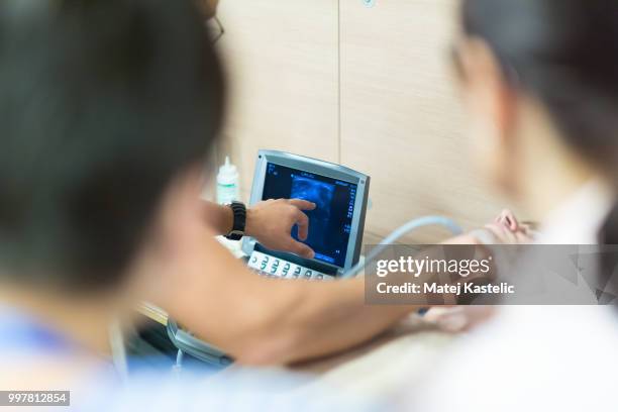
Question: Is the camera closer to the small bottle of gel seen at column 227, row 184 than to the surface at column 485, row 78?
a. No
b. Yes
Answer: a

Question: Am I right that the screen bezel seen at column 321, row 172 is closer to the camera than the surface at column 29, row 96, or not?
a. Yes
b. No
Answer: b

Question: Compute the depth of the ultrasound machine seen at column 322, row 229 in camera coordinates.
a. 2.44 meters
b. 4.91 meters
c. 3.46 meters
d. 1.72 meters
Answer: a

